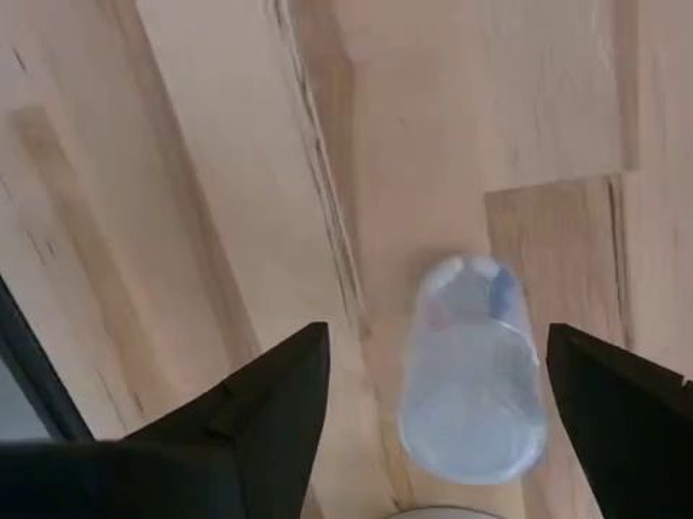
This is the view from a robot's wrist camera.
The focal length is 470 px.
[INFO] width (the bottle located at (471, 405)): 3.0 cm
